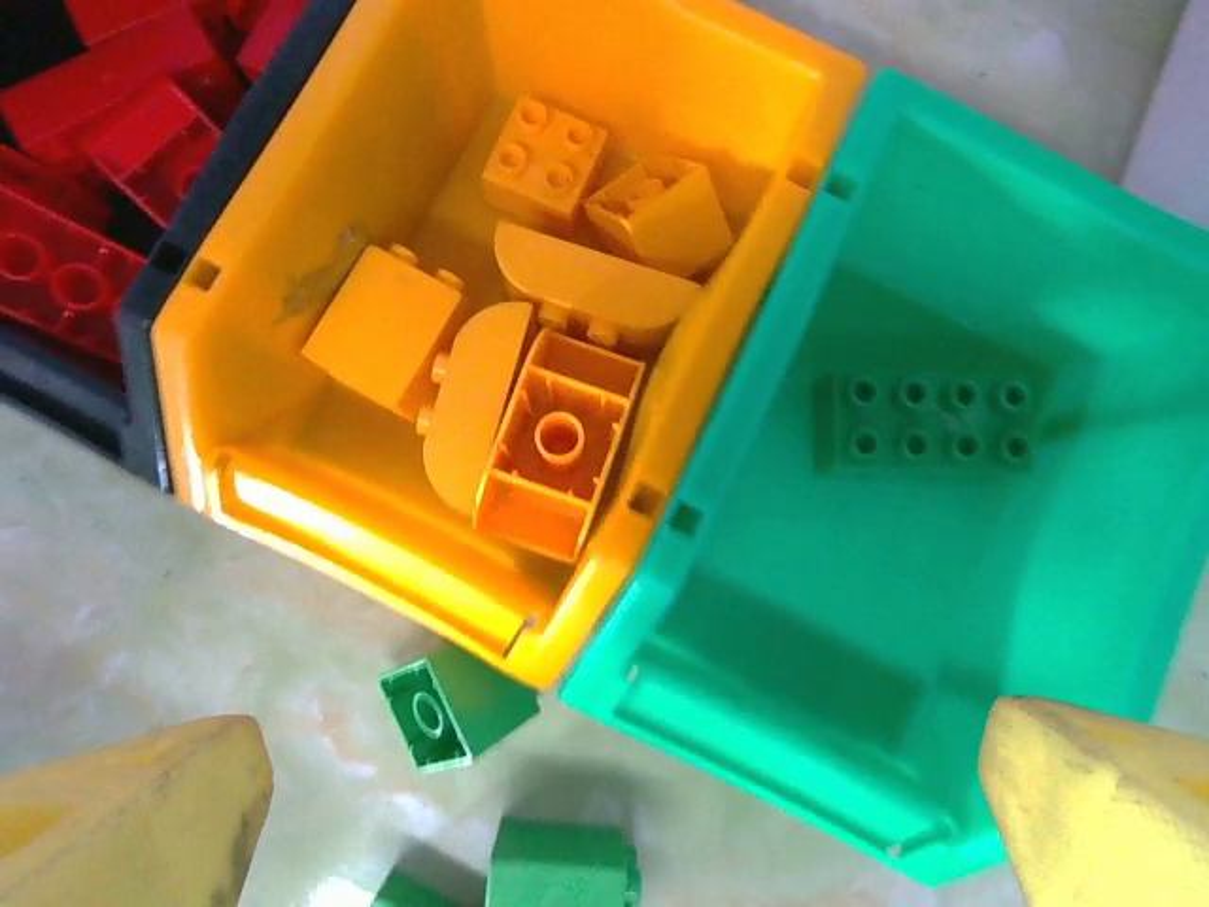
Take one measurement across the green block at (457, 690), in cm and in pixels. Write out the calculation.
True size ~ 3.0 cm
Endpoints: (439, 651), (485, 749)
Size in the image = sqrt((485 - 439)**2 + (749 - 651)**2) = 108 px
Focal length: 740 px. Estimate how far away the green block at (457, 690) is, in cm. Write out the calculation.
Distance = focal length * true size / size in the image = 740 * 3.0 / 108 = 20.6 cm
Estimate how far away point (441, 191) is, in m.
0.247
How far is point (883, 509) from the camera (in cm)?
24.6
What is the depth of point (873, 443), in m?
0.228
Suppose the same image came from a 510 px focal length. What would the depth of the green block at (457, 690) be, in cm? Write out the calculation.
Distance = focal length * true size / size in the image = 510 * 3.0 / 108 = 14.2 cm
